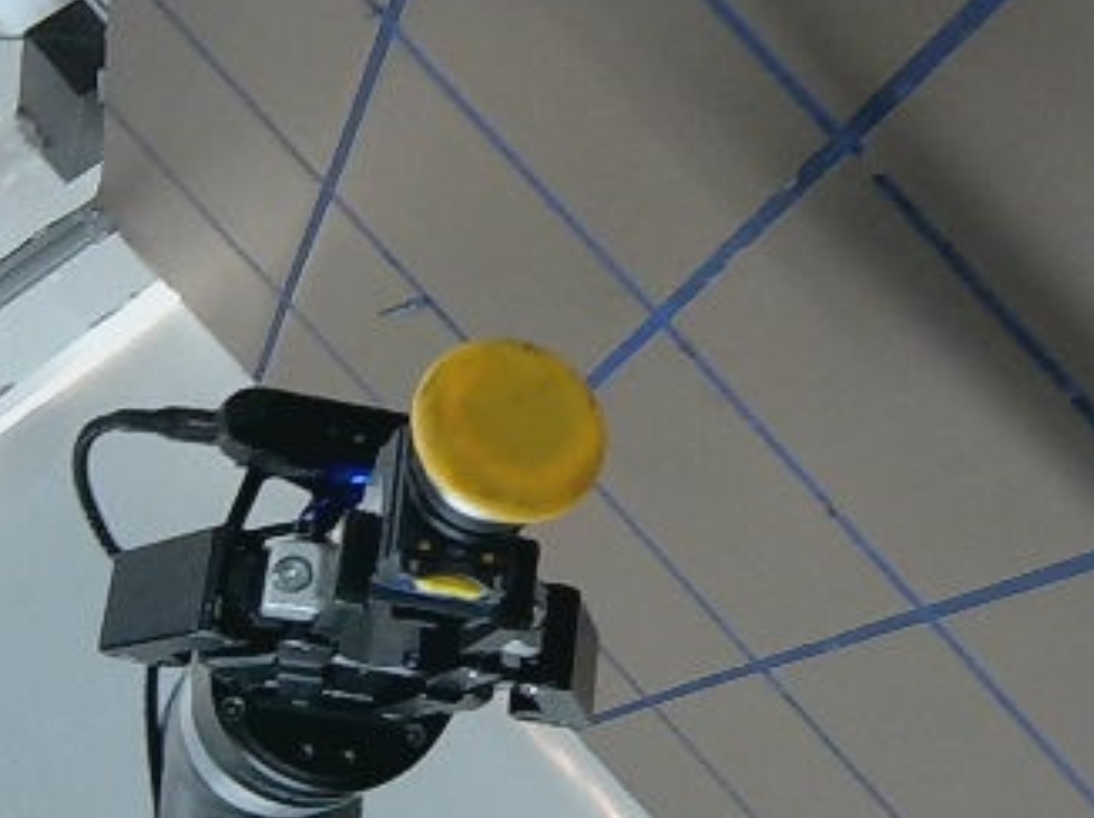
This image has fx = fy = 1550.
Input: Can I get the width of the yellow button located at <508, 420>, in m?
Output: 0.038 m.
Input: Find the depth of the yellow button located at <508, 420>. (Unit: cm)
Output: 31.7 cm.
